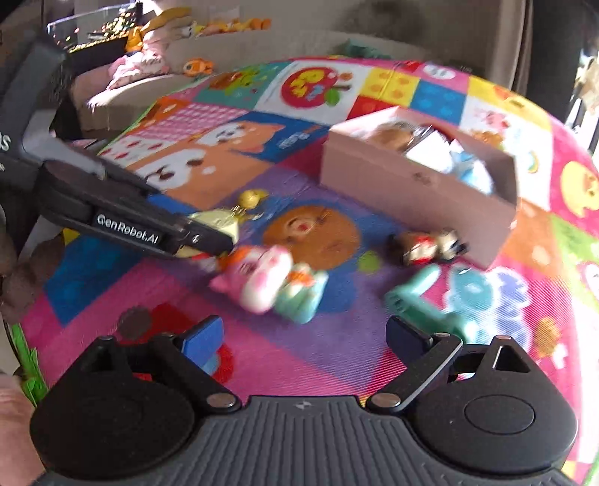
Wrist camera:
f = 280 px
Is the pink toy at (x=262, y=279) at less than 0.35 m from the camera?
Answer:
yes
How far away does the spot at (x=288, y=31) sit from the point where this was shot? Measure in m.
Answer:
approximately 1.072 m
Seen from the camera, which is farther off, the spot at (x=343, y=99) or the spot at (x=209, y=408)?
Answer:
the spot at (x=343, y=99)
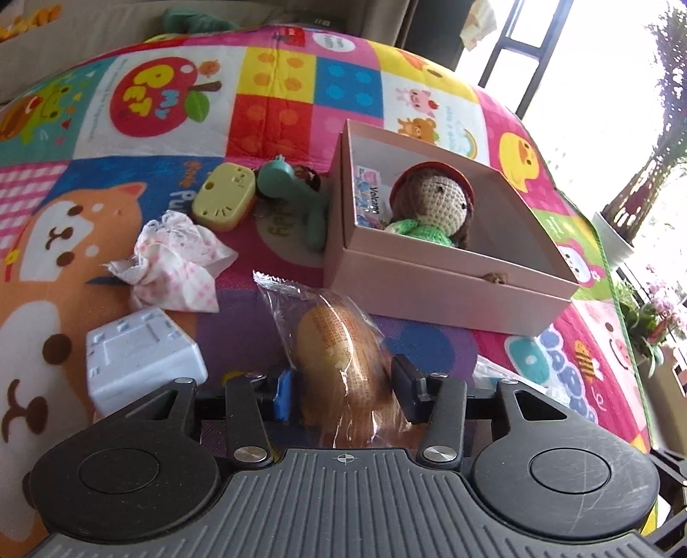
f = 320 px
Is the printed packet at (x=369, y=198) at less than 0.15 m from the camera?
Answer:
no
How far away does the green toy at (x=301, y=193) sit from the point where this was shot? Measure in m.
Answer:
approximately 0.256 m
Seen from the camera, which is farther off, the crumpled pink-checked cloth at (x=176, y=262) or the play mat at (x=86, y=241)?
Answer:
the play mat
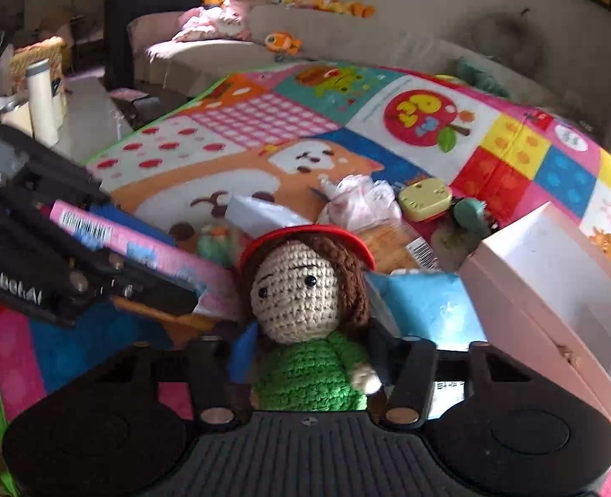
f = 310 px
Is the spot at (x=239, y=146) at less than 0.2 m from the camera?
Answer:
no
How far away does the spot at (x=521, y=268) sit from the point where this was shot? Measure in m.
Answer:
approximately 0.279 m
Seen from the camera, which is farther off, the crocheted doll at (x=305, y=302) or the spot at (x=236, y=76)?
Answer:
the spot at (x=236, y=76)
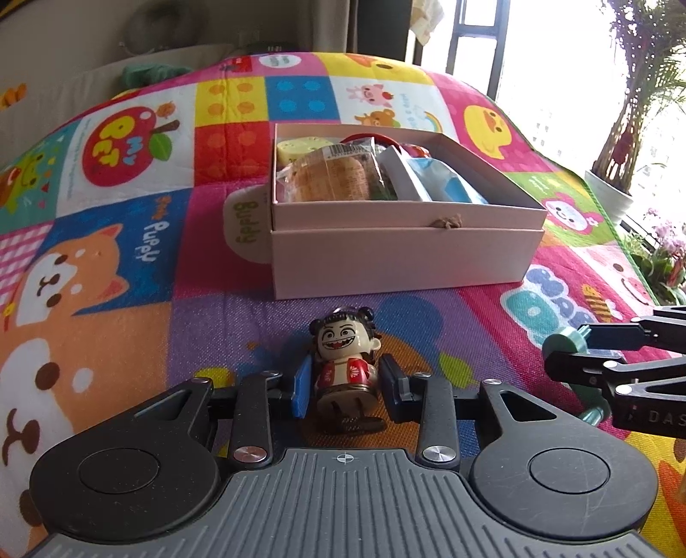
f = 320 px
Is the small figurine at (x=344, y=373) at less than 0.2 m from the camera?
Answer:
yes
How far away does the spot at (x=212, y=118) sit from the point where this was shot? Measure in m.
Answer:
approximately 0.353 m
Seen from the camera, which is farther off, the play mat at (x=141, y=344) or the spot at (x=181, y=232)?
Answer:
the spot at (x=181, y=232)
